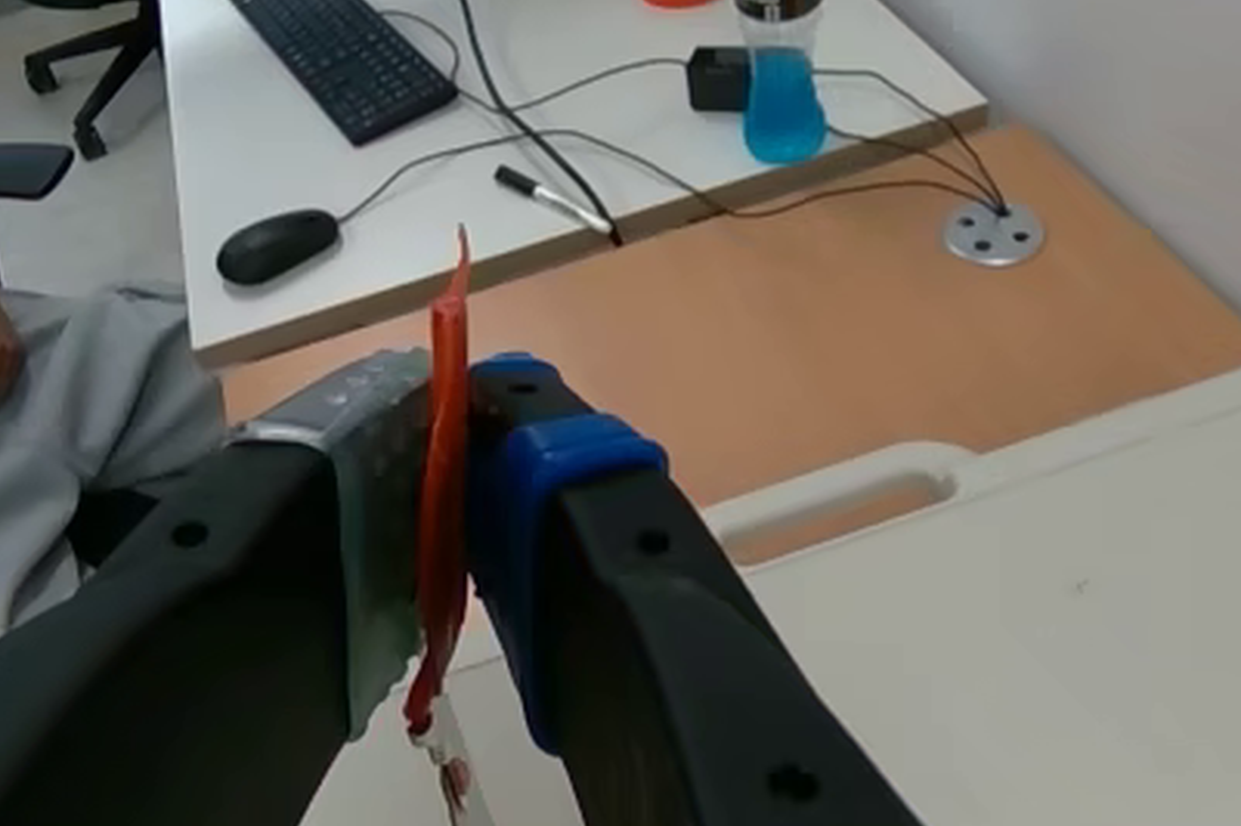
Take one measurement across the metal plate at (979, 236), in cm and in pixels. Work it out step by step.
Physical size ≈ 7.3 cm
Opposite edges: (945, 232), (1044, 239)
Apparent size = sqrt((1044 - 945)^2 + (239 - 232)^2) = 99 px
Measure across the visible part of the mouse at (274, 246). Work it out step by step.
Physical size ≈ 10.4 cm
Opposite edges: (221, 273), (331, 218)
Apparent size = sqrt((331 - 221)^2 + (273 - 218)^2) = 123 px
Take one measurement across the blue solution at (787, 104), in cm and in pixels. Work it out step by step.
Physical size ≈ 9.4 cm
Opposite edges: (787, 51), (787, 162)
Apparent size = 162 - 51 = 111 px
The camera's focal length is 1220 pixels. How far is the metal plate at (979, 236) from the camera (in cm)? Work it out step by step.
Depth = focal length * physical size / apparent size = 1220 * 7.3 / 99 = 90.0 cm
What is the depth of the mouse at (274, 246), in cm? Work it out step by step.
Depth = focal length * physical size / apparent size = 1220 * 10.4 / 123 = 103.2 cm
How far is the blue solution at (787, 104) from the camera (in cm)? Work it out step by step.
Depth = focal length * physical size / apparent size = 1220 * 9.4 / 111 = 103.3 cm
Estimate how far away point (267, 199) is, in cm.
110.2
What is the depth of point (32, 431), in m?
1.14
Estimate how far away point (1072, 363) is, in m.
0.83
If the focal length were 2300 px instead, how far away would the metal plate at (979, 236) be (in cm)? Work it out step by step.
Depth = focal length * physical size / apparent size = 2300 * 7.3 / 99 = 169.6 cm
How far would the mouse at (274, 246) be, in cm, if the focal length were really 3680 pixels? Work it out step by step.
Depth = focal length * physical size / apparent size = 3680 * 10.4 / 123 = 311.2 cm
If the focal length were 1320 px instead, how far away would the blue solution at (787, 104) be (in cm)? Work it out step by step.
Depth = focal length * physical size / apparent size = 1320 * 9.4 / 111 = 111.8 cm
